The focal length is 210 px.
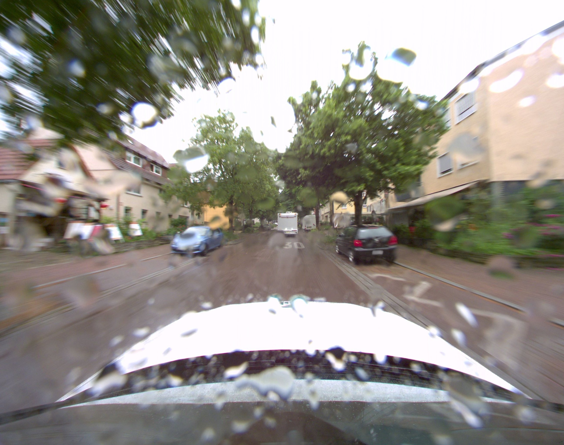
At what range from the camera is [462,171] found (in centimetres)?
1262

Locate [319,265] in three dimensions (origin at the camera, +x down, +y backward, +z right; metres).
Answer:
(1.54, -7.45, 1.20)

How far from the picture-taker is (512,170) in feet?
34.9

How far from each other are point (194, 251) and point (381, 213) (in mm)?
18969

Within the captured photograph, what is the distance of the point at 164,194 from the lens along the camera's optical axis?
61.2 feet

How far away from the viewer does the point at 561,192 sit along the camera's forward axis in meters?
8.95

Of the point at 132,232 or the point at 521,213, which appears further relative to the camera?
the point at 132,232

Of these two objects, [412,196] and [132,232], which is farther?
[412,196]

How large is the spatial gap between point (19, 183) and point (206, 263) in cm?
1013

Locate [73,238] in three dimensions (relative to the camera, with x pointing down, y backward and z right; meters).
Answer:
(0.80, -10.10, -10.15)

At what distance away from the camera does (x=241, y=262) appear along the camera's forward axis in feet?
27.2

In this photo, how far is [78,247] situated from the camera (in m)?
9.78

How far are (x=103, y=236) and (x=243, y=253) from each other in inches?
266

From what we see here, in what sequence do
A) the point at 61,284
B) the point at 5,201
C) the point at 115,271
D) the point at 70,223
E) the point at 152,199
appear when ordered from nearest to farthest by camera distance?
the point at 61,284 < the point at 115,271 < the point at 5,201 < the point at 70,223 < the point at 152,199

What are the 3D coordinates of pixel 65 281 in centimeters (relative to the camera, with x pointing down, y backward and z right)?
(161, -573, -598)

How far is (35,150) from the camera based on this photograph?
4.25 metres

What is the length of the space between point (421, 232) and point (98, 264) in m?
14.1

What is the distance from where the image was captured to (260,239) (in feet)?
66.4

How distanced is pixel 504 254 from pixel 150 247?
16.3m

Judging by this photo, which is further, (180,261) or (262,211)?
(262,211)

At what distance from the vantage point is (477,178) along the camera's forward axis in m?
11.5

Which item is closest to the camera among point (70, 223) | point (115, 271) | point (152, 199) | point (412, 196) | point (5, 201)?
point (115, 271)

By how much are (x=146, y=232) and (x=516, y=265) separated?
17.6 metres
